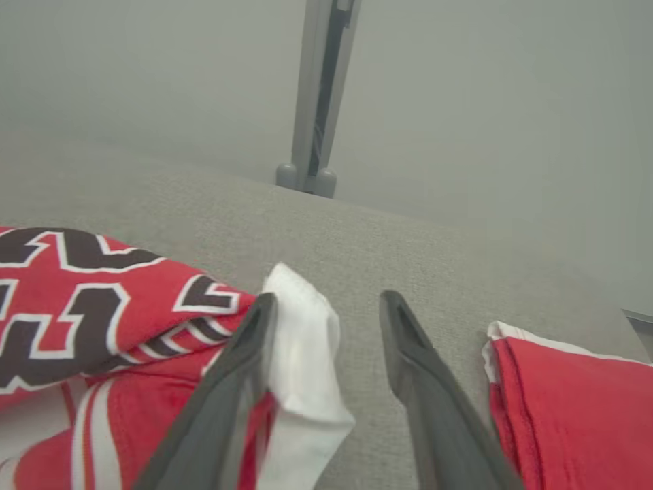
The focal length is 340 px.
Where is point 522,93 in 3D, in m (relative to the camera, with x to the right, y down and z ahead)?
(0.297, -0.230, 0.526)

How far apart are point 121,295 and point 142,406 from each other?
40 mm

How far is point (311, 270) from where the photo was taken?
0.269 meters

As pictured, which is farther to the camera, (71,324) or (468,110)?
(468,110)

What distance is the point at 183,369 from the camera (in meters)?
0.112

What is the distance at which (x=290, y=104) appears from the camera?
1.905 feet

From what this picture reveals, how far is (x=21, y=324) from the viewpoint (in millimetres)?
113

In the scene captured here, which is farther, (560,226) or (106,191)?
(560,226)

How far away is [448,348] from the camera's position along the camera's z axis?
23.9 cm

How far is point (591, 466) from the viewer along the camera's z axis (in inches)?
6.51

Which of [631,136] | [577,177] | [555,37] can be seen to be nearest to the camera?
[555,37]

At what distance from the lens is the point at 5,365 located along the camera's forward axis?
108 mm

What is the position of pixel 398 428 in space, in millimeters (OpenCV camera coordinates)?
(42, 107, 188)

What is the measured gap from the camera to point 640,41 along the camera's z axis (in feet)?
1.499

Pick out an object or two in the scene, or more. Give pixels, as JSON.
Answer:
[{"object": "garment", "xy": [304, 340]}]

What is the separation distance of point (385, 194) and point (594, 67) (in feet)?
1.194

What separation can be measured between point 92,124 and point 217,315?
2.323 feet

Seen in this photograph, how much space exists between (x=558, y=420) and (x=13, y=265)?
27.7 cm
